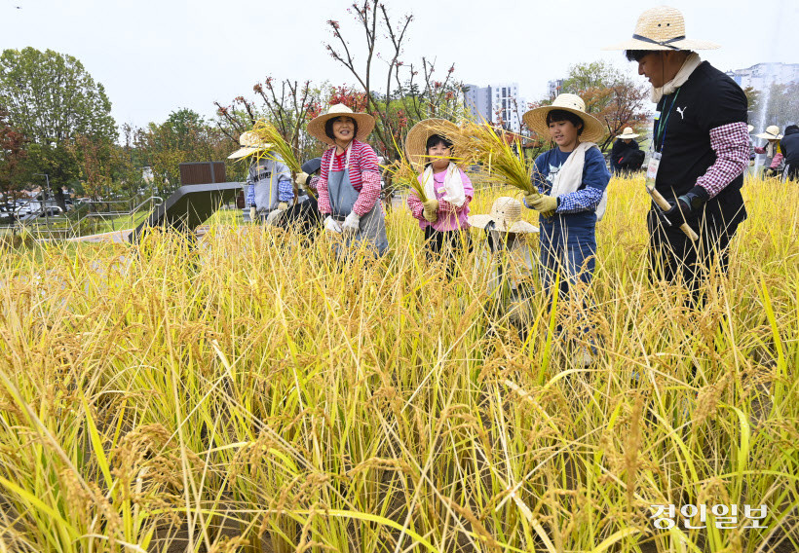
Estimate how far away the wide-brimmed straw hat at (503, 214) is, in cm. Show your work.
Edge pixels: (467, 221), (538, 228)
Real span: about 39.8 cm
Apparent span = sqrt((538 - 467)^2 + (228 - 221)^2) = 71 px
Focal length: about 490 px
Distance = focal length * real span / apparent span = 490 * 39.8 / 71 = 274.7 cm
